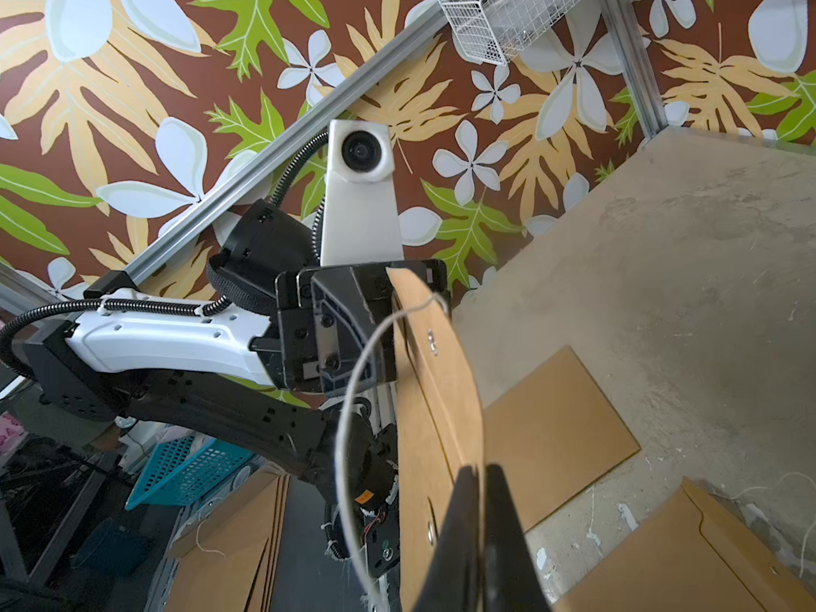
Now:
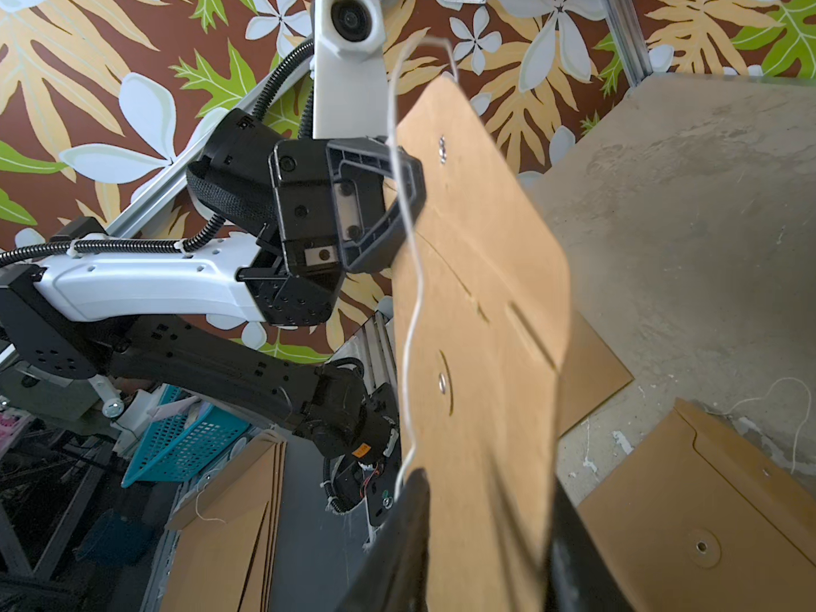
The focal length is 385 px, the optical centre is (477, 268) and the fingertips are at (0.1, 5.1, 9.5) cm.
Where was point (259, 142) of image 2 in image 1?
[278, 232]
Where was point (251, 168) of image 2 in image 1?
[268, 257]
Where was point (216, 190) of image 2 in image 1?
[233, 283]
